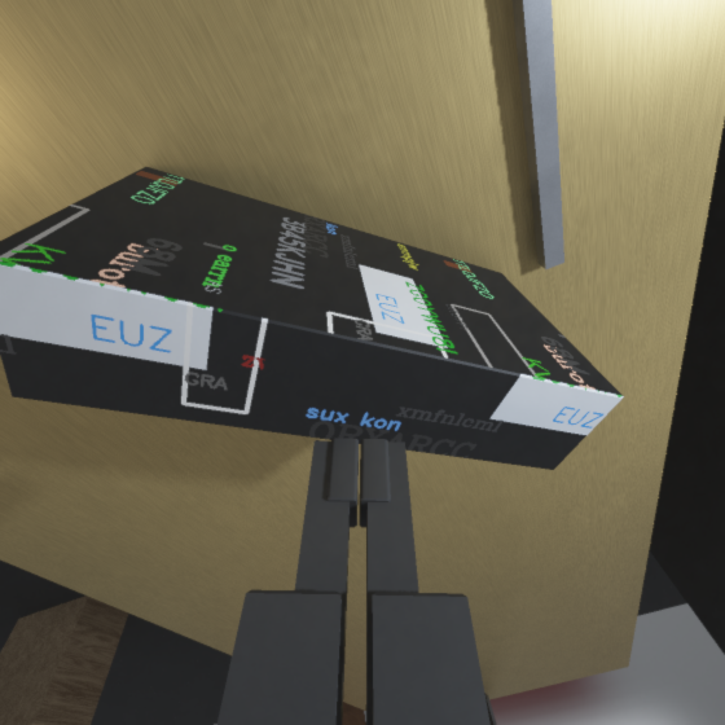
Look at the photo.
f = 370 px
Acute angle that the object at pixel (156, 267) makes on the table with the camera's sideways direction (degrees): 18 deg
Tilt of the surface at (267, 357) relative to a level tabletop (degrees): 0 deg
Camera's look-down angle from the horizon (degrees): 52 deg
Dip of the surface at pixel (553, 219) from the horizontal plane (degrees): 0 deg
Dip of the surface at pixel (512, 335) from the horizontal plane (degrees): 90 deg
